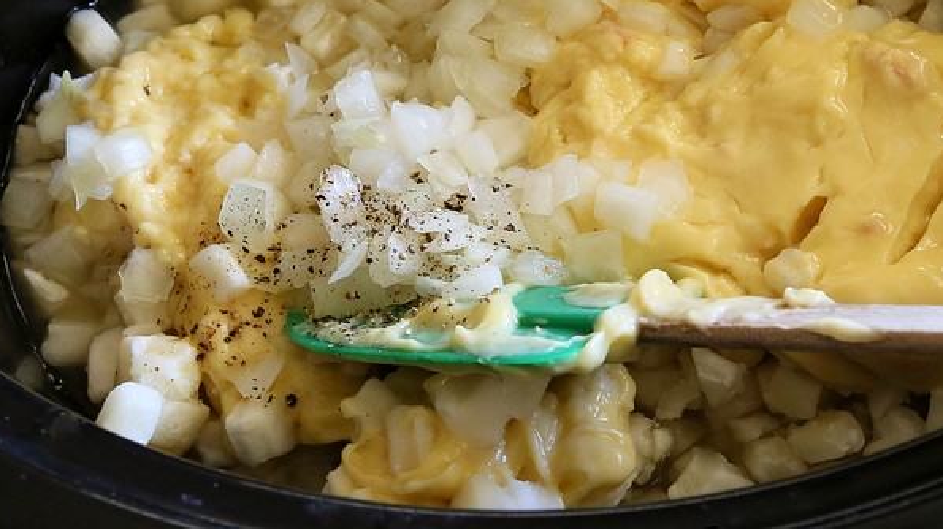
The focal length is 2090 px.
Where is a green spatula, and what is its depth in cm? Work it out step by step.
Position in the image: (533, 325)
Edge pixels: (287, 334), (595, 322)
Size in the image = sqrt((595 - 287)^2 + (334 - 322)^2) = 308 px
Actual size ≈ 7.0 cm
Depth = focal length * actual size / size in the image = 2090 * 7.0 / 308 = 47.5 cm
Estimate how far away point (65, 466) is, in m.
0.411
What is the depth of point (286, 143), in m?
0.550
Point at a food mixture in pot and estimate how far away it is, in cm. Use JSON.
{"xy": [560, 159], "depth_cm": 52.5}
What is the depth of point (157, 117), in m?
0.555
